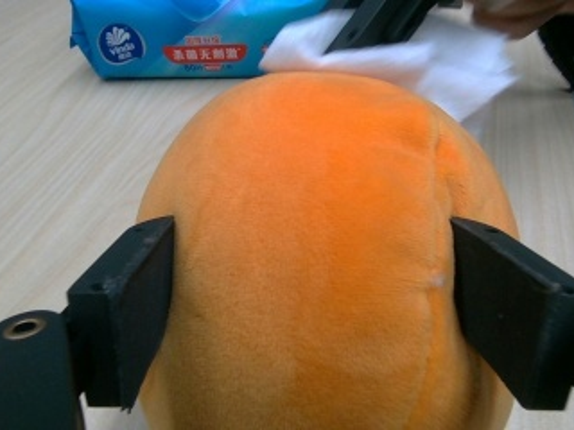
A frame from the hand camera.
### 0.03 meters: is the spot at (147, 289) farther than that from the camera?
Yep.

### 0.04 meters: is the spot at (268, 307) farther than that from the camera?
Yep.

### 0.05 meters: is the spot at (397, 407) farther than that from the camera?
Yep.

